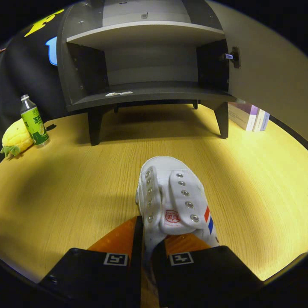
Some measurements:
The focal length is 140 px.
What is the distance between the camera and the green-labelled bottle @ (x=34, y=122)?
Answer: It's 27.5 cm away.
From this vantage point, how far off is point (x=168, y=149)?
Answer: 27.4 cm.
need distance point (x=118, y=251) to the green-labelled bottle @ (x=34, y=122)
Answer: Around 41.4 cm.
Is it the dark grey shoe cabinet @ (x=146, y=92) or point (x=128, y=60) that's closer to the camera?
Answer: The dark grey shoe cabinet @ (x=146, y=92) is the nearer one.
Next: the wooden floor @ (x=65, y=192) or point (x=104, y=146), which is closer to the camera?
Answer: The wooden floor @ (x=65, y=192), by the look of it.
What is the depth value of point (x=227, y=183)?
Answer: Roughly 19.8 cm.
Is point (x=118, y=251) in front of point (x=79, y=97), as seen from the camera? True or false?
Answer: True
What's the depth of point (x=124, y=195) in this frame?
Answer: Somewhere near 19.0 cm.
